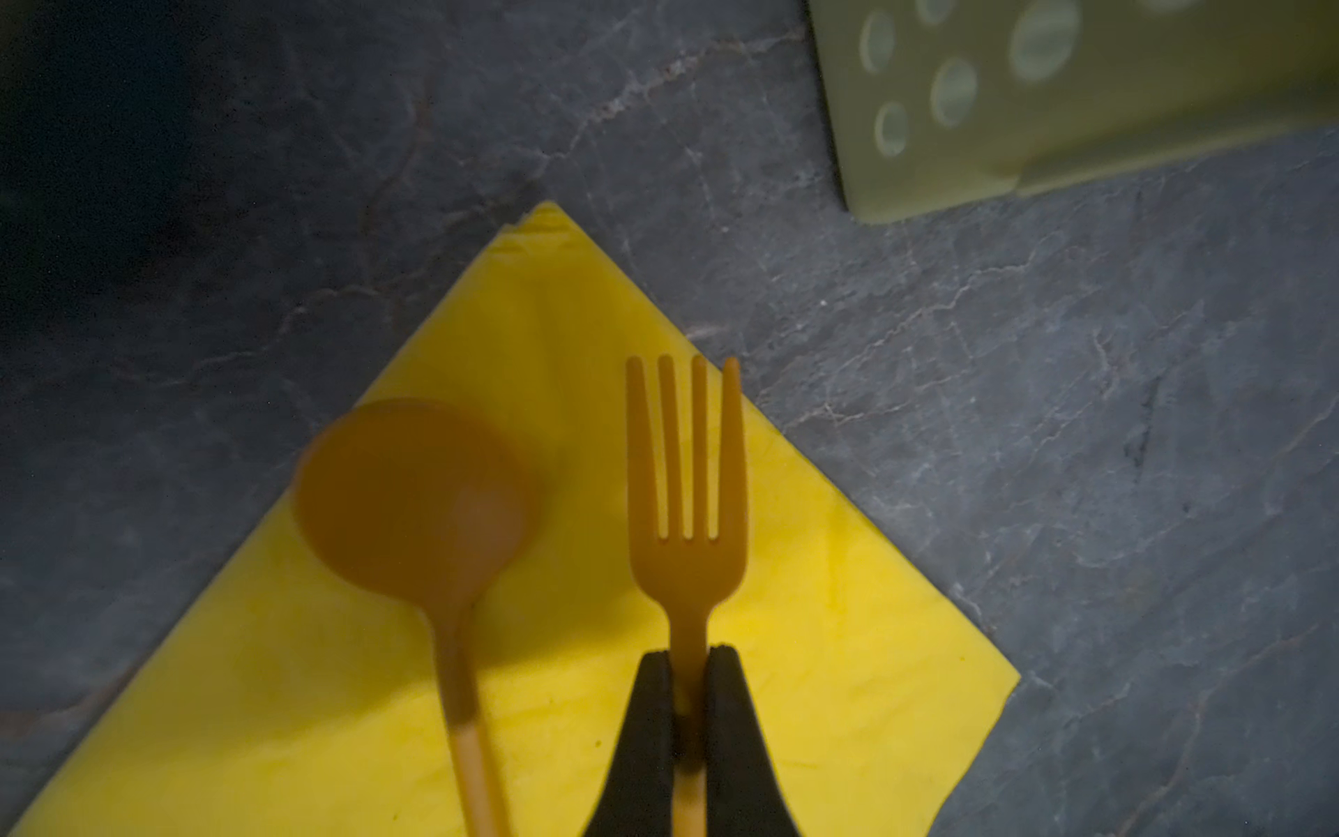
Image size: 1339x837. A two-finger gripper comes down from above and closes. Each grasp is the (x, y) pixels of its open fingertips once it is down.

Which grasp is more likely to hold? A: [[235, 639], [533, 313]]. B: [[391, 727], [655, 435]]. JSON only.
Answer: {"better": "A", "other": "slips"}

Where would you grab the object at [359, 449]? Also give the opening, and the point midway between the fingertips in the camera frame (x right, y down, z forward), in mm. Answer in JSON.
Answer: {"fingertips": [[293, 642], [542, 356]], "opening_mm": 71, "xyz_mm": [-52, 16, 95]}

